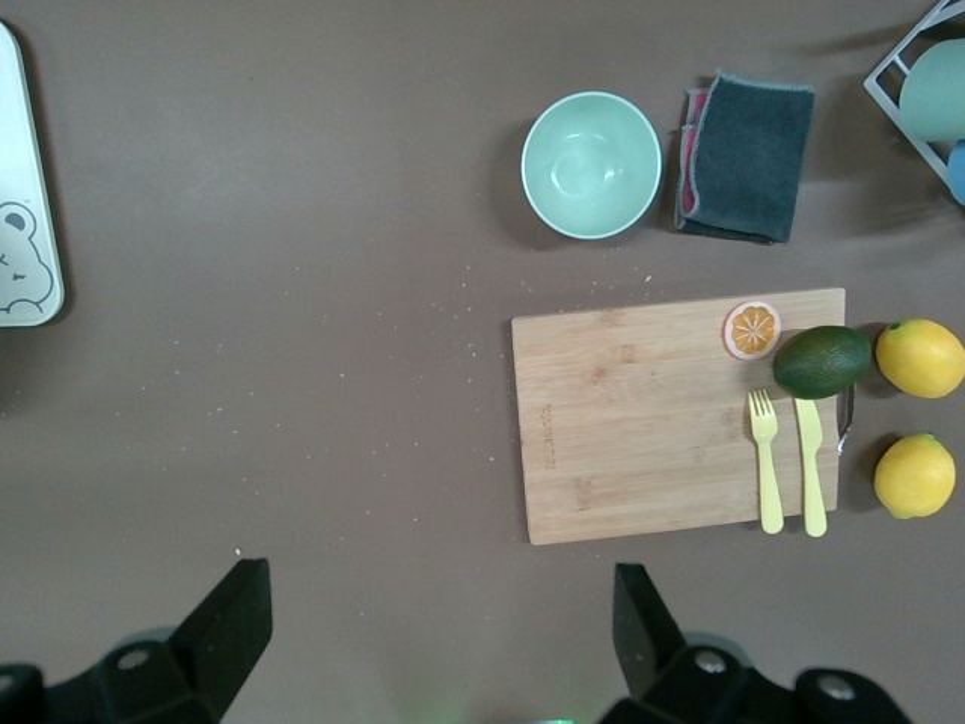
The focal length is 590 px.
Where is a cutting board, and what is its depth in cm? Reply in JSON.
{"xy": [638, 444], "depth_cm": 59.2}
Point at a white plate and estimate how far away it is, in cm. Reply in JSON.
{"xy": [32, 285], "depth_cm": 54.1}
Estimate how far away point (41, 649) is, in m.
0.62
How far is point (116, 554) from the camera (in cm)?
60.4
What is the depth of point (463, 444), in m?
0.60
